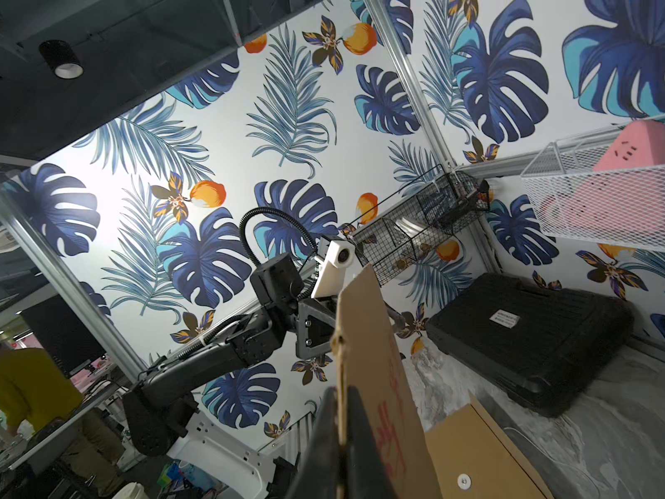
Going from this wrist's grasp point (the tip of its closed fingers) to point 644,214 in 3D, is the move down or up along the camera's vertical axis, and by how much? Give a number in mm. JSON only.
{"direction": "up", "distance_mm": 87}

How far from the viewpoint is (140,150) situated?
719 mm

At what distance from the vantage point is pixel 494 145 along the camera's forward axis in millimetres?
643

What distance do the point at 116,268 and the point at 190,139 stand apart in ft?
1.20

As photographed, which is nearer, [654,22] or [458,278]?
[654,22]

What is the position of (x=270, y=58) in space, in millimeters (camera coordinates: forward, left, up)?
(735, 161, 472)

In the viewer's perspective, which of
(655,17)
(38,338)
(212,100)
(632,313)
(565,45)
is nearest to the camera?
(655,17)

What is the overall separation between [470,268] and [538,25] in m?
0.65

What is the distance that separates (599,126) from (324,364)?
0.83 m

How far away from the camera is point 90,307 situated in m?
0.74

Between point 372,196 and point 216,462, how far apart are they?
2.219ft

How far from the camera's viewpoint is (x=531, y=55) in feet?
1.49

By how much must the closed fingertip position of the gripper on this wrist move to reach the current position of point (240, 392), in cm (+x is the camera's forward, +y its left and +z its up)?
(76.7, 27.9, -35.3)

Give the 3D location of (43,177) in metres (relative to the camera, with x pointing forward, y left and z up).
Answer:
(0.694, 0.690, 0.162)

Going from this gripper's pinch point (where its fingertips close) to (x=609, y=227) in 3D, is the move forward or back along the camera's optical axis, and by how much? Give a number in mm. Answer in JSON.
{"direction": "forward", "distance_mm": 258}

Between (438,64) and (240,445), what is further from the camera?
(438,64)

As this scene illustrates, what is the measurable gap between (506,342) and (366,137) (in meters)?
0.61

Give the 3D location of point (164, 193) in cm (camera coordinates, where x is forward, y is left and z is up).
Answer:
(74.2, 43.4, 13.6)

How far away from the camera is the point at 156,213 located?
0.74 meters

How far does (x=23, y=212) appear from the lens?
0.70 m

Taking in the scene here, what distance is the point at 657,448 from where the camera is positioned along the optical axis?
404 mm

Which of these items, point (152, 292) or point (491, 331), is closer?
point (491, 331)

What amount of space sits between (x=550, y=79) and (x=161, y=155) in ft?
2.80

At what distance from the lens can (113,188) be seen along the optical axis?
721 millimetres

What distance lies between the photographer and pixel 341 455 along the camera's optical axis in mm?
69

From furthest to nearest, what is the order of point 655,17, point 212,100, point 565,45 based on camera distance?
point 212,100
point 565,45
point 655,17

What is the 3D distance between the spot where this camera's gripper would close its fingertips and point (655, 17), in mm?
527
